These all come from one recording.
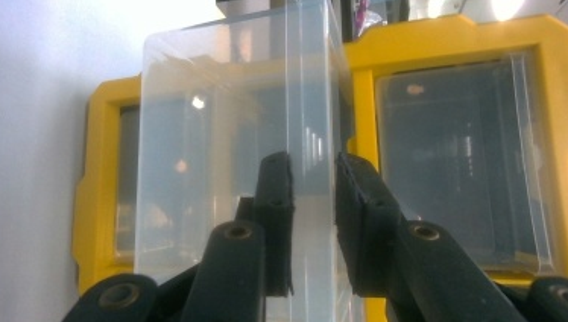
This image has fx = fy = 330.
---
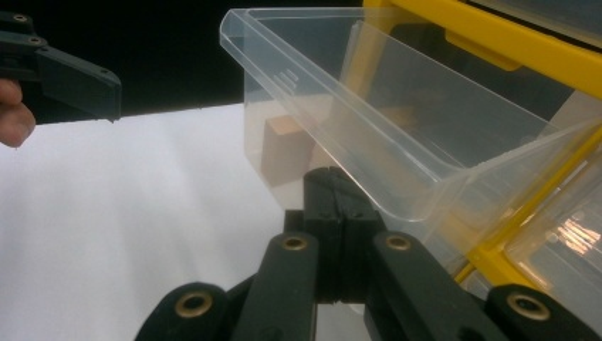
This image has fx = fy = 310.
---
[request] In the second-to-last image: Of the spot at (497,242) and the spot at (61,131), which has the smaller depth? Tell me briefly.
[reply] The closer one is the spot at (497,242).
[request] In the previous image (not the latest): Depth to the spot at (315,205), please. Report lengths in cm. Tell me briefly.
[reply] It's about 8.4 cm away.
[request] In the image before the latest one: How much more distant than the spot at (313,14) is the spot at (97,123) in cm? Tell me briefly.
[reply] About 15.5 cm.
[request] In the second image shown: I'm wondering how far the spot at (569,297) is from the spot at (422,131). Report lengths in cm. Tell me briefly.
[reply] roughly 10.4 cm
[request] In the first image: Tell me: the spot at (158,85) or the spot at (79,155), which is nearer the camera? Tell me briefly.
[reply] The spot at (158,85) is closer.
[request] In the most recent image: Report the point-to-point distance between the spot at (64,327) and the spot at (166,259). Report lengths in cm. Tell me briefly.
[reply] The distance is about 7.6 cm.
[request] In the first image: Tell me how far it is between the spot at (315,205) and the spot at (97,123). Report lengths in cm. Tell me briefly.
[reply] It's about 22.1 cm.
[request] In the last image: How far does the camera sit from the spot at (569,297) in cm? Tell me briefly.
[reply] Around 13.3 cm.
